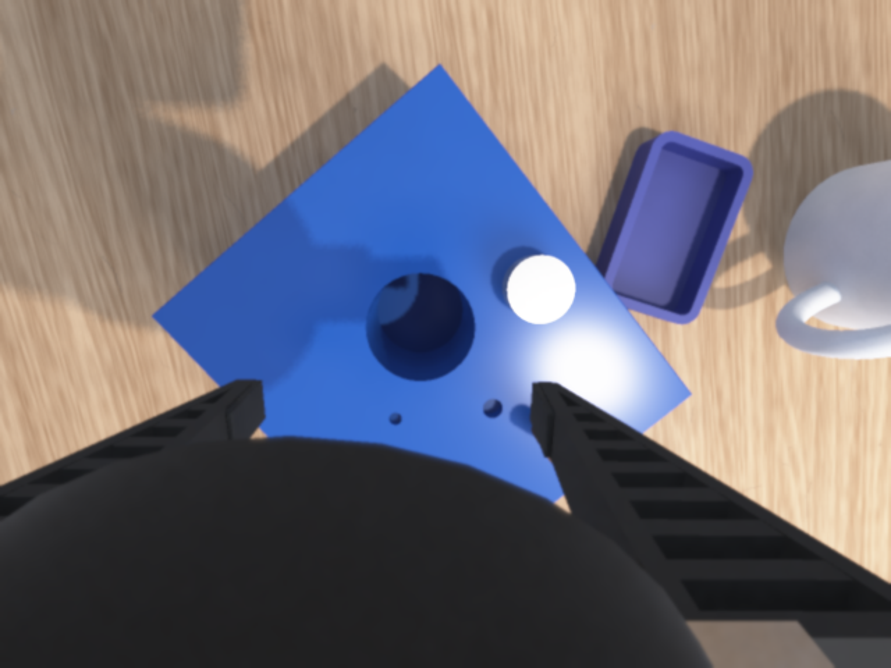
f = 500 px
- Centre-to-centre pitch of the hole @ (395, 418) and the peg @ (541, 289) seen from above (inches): 2.6 in
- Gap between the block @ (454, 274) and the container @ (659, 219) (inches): 0.2 in
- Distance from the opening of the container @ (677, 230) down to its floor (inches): 0.5 in
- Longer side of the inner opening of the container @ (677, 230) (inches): 2.6 in
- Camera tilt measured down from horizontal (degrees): 80 deg
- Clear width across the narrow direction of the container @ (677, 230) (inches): 1.5 in
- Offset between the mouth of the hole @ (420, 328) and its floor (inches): 2.0 in
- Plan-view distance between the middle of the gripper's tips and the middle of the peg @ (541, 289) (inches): 2.0 in
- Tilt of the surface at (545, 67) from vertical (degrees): 90 deg
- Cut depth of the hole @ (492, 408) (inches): 0.2 in
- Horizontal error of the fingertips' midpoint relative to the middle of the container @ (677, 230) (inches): 4.8 in
